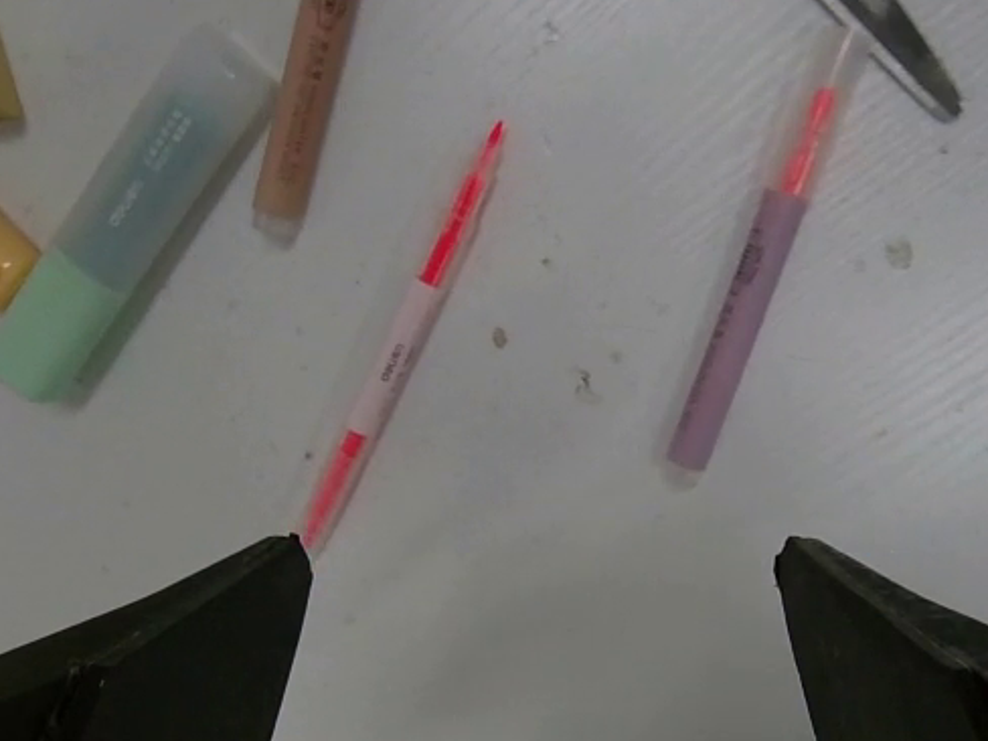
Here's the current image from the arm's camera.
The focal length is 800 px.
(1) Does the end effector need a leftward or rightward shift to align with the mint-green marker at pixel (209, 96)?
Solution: left
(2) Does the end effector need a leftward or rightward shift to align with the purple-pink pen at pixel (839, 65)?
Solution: right
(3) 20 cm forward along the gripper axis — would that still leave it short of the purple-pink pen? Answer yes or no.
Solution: no
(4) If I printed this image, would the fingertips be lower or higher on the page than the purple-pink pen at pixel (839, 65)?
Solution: lower
